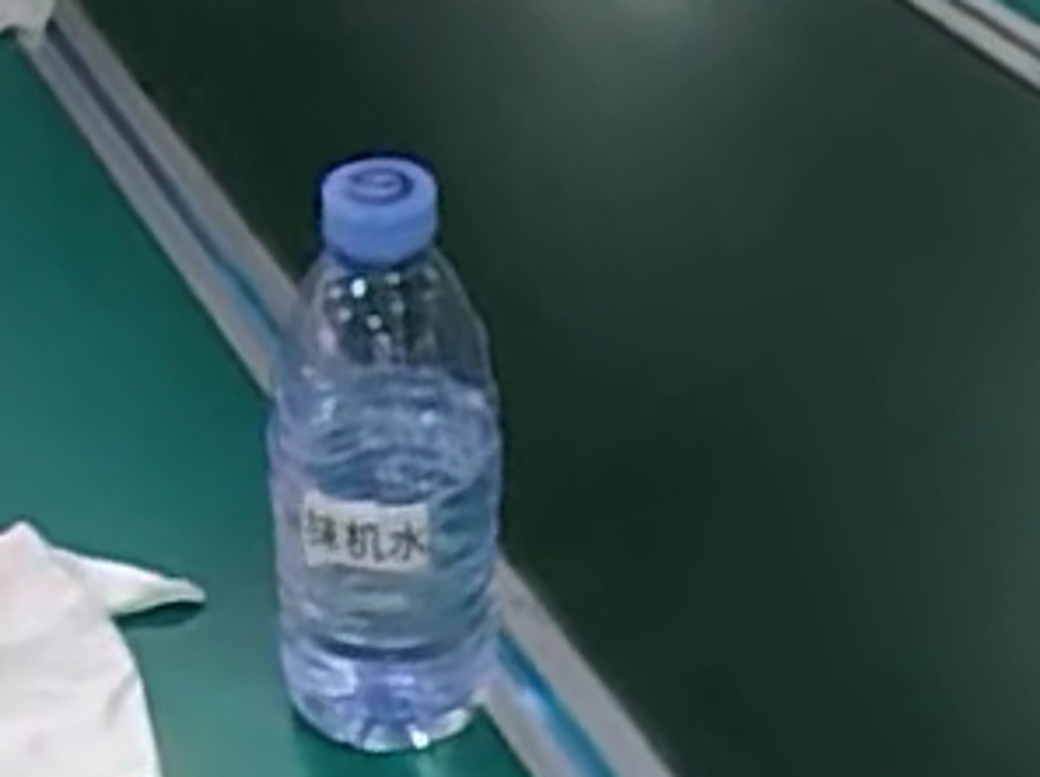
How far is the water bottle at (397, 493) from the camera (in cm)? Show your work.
Edges: (382, 156), (382, 755)
Physical size ≈ 18.0 cm
Apparent size = 755 − 156 = 599 px
Focal length ≈ 1990 px
Distance from the camera = focal length × physical size / apparent size = 1990 × 18.0 / 599 = 59.8 cm
